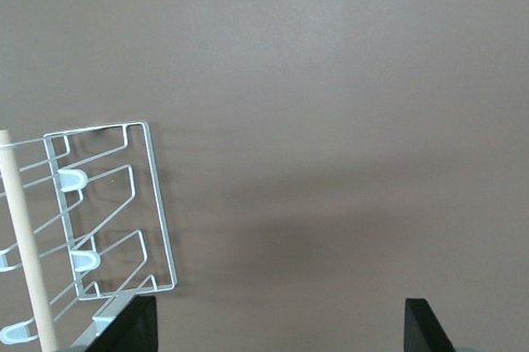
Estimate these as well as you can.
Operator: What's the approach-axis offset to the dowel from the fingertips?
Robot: 20.5 centimetres
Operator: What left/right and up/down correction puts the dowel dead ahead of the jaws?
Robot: left: 26.0 centimetres, up: 5.3 centimetres
